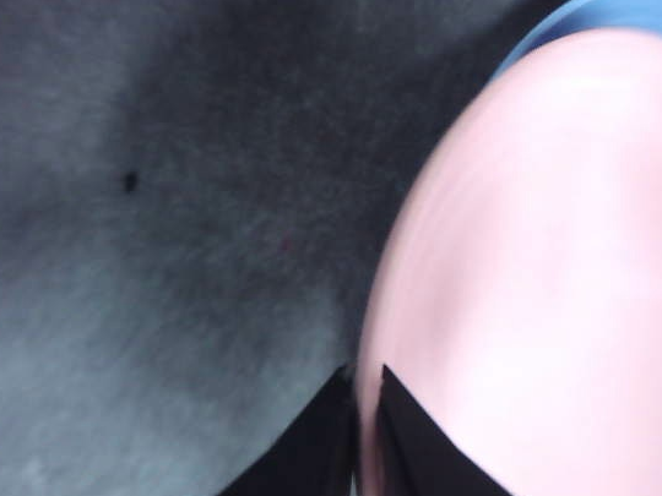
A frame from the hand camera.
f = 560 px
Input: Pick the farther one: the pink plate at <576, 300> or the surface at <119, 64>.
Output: the pink plate at <576, 300>
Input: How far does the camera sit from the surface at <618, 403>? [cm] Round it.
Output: 18 cm
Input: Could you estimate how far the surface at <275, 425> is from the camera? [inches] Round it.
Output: 6 in
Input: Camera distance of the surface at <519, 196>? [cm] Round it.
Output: 16 cm
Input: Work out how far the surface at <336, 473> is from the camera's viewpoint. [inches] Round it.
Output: 4 in
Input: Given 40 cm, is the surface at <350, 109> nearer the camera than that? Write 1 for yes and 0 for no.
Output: 1
